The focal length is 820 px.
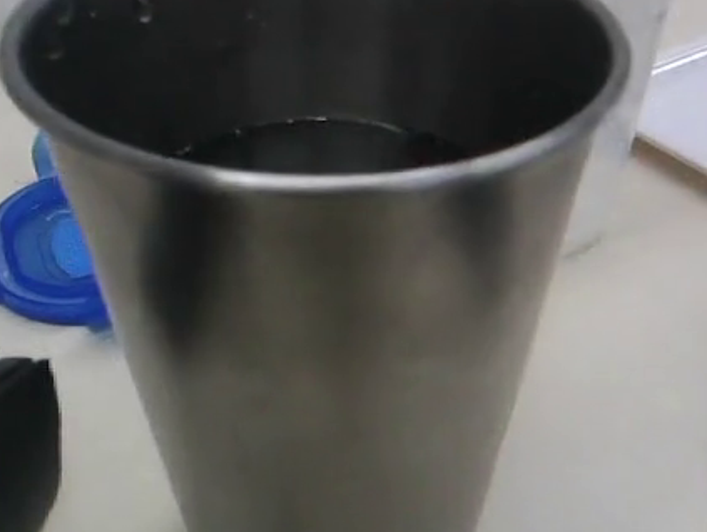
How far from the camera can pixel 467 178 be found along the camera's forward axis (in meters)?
0.094

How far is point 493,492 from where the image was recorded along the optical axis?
226 mm

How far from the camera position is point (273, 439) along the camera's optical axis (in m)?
0.122

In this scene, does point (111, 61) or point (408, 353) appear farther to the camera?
point (111, 61)

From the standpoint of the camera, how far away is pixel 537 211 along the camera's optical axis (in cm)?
10.7

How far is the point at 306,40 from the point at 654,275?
0.599 feet

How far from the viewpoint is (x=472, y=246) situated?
4.04 inches

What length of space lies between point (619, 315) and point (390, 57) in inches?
6.02

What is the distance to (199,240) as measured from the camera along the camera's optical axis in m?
0.096

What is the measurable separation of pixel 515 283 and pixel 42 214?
243mm

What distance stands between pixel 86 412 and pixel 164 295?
0.157 meters

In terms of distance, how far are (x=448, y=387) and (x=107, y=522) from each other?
134 mm

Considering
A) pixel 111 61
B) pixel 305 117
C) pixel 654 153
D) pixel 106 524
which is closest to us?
pixel 111 61

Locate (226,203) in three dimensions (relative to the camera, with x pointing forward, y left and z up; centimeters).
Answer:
(9.1, 1.4, 0.7)

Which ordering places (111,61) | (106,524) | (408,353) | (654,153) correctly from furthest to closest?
1. (654,153)
2. (106,524)
3. (111,61)
4. (408,353)

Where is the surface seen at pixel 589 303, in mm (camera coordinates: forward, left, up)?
(284, -82, -13)

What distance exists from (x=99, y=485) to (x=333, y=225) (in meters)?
0.164

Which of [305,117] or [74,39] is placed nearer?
[74,39]

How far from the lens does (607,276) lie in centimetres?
29.5

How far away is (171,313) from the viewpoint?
10.9cm

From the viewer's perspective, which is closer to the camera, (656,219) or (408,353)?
(408,353)

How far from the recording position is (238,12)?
159 millimetres

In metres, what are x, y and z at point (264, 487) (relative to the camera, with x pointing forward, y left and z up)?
(0.132, 0.014, -0.035)
